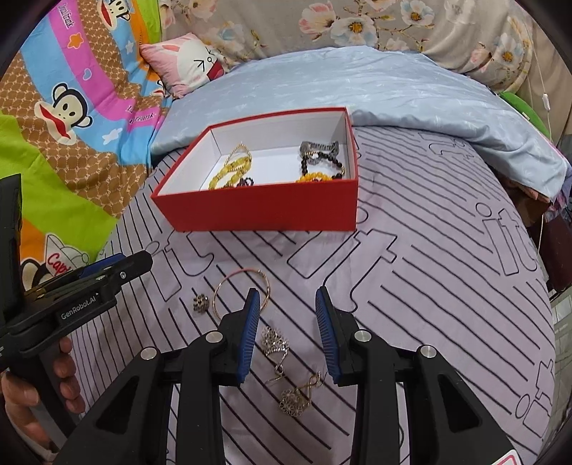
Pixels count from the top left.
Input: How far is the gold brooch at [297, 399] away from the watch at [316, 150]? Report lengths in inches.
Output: approx. 12.3in
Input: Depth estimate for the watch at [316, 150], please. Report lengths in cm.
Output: approx. 31.2cm
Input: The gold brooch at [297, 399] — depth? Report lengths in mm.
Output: approx. 140mm
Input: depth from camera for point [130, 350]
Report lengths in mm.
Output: approx. 183mm
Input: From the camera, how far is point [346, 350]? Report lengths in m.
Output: approx. 0.072m
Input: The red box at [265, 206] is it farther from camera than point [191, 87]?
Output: nope
